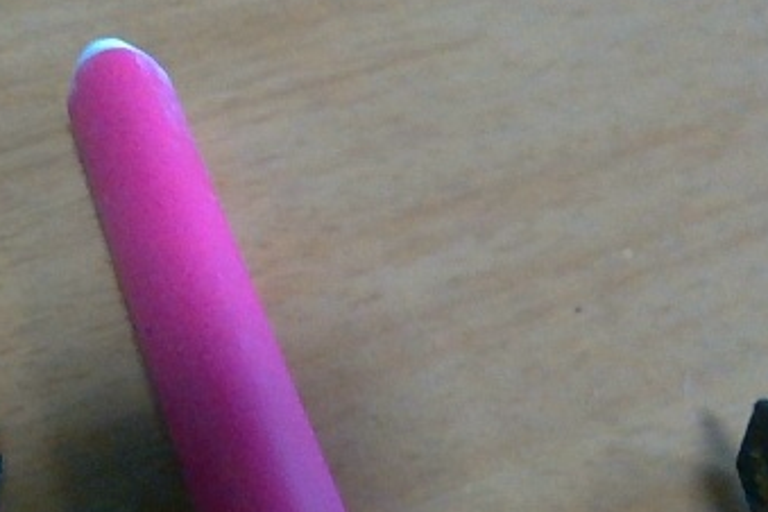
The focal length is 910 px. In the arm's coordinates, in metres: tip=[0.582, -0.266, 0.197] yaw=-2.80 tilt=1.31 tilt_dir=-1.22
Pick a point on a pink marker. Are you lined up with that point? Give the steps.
Pink marker: at (225, 440)
Where the gripper would land if lowered straight down: (343, 484)
Error right in the picture ~ -0.013 m
Error up in the picture ~ -0.002 m
Picture right, in the arm's axes = (cos(yaw), sin(yaw)) = (cos(-2.80), sin(-2.80)) = (-0.942, -0.335)
Picture up, in the arm's axes = (-sin(yaw), cos(yaw)) = (0.335, -0.942)
Move = error right * picture right + error up * picture up = -0.013 * (-0.942, -0.335) + (-0.002) * (0.335, -0.942) = (0.012, 0.006) m
New position = tip + move = (0.582, -0.266) + (0.012, 0.006) = (0.594, -0.260) m
Length of the move = sqrt(0.012**2 + 0.006**2) = 0.013 m
Lined up (within 0.02 m)? 0.013 < 0.02, so yes
